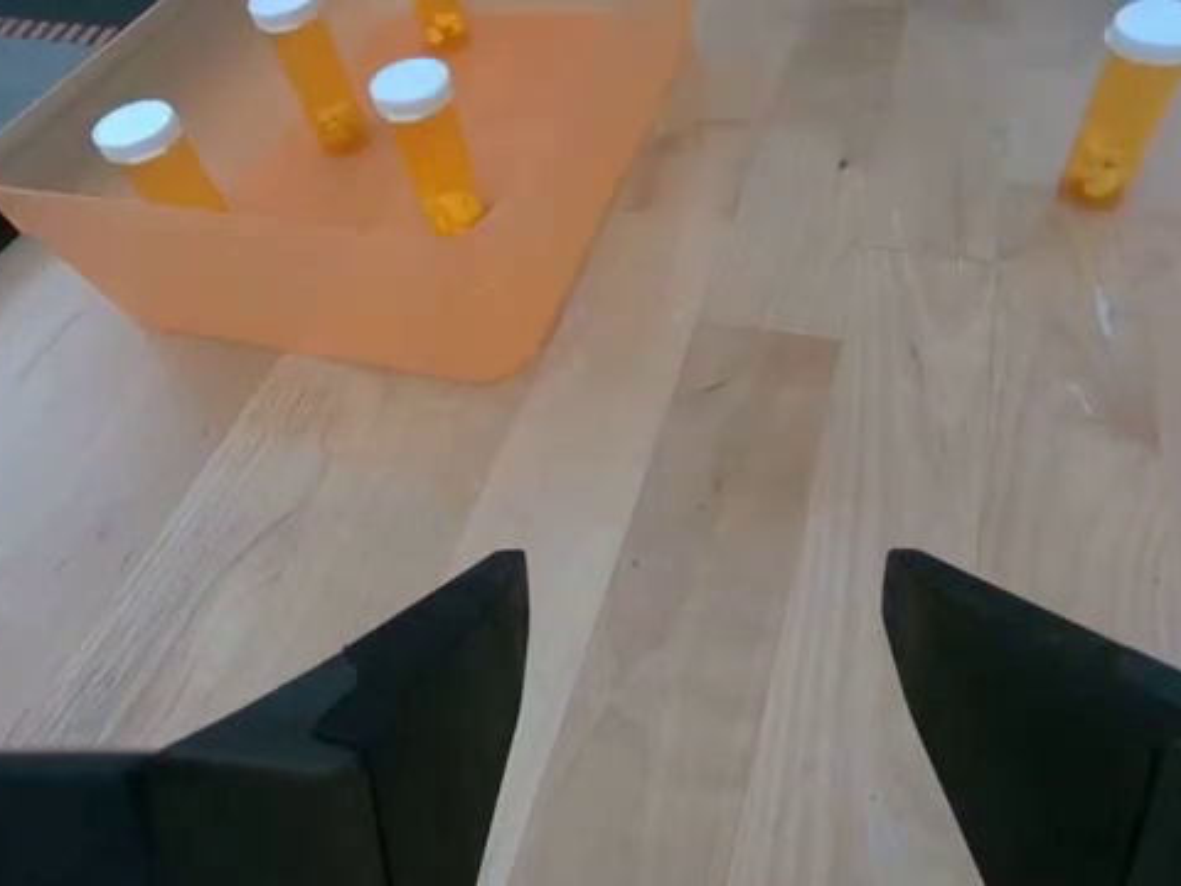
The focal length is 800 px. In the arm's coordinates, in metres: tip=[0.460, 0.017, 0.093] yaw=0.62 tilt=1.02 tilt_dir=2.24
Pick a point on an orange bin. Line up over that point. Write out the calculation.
Orange bin: at (313, 271)
Spot straight below the gripper: (717, 786)
Gap right in the picture ≈ -0.107 m
Gap up in the picture ≈ 0.127 m
Picture right, in the arm's axes = (cos(yaw), sin(yaw)) = (cos(0.62), sin(0.62)) = (0.814, 0.581)
Picture up, in the arm's axes = (-sin(yaw), cos(yaw)) = (-0.581, 0.814)
Move = gap right * picture right + gap up * picture up = -0.107 * (0.814, 0.581) + 0.127 * (-0.581, 0.814) = (-0.161, 0.041) m
Target = tip + move = (0.460, 0.017) + (-0.161, 0.041) = (0.299, 0.058) m
Length of the move = sqrt((-0.161)^2 + 0.041^2) = 0.166 m
Already lined up (within 0.02 m)? 0.166 >= 0.02, so no
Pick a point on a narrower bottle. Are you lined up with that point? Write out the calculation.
Narrower bottle: at (136, 134)
Spot straight below the gripper: (717, 786)
Gap right in the picture ≈ -0.176 m
Gap up in the picture ≈ 0.184 m
Picture right, in the arm's axes = (cos(yaw), sin(yaw)) = (cos(0.62), sin(0.62)) = (0.814, 0.581)
Picture up, in the arm's axes = (-sin(yaw), cos(yaw)) = (-0.581, 0.814)
Move = gap right * picture right + gap up * picture up = -0.176 * (0.814, 0.581) + 0.184 * (-0.581, 0.814) = (-0.250, 0.048) m
Target = tip + move = (0.460, 0.017) + (-0.250, 0.048) = (0.210, 0.065) m
Length of the move = sqrt((-0.250)^2 + 0.048^2) = 0.255 m
Lined up (within 0.02 m)? 0.255 >= 0.02, so no
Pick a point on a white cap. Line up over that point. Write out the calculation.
White cap: at (1177, 35)
Spot straight below the gripper: (717, 786)
Gap right in the picture ≈ 0.148 m
Gap up in the picture ≈ 0.188 m
Picture right, in the arm's axes = (cos(yaw), sin(yaw)) = (cos(0.62), sin(0.62)) = (0.814, 0.581)
Picture up, in the arm's axes = (-sin(yaw), cos(yaw)) = (-0.581, 0.814)
Move = gap right * picture right + gap up * picture up = 0.148 * (0.814, 0.581) + 0.188 * (-0.581, 0.814) = (0.011, 0.239) m
Target = tip + move = (0.460, 0.017) + (0.011, 0.239) = (0.471, 0.256) m
Length of the move = sqrt(0.011^2 + 0.239^2) = 0.239 m
Already lined up (within 0.02 m)? 0.239 >= 0.02, so no
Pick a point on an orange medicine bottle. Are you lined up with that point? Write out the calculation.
Orange medicine bottle: at (1093, 180)
Spot straight below the gripper: (717, 786)
Gap right in the picture ≈ 0.142 m
Gap up in the picture ≈ 0.191 m
Picture right, in the arm's axes = (cos(yaw), sin(yaw)) = (cos(0.62), sin(0.62)) = (0.814, 0.581)
Picture up, in the arm's axes = (-sin(yaw), cos(yaw)) = (-0.581, 0.814)
Move = gap right * picture right + gap up * picture up = 0.142 * (0.814, 0.581) + 0.191 * (-0.581, 0.814) = (0.005, 0.238) m
Target = tip + move = (0.460, 0.017) + (0.005, 0.238) = (0.465, 0.255) m
Length of the move = sqrt(0.005^2 + 0.238^2) = 0.238 m
Lined up (within 0.02 m)? 0.238 >= 0.02, so no
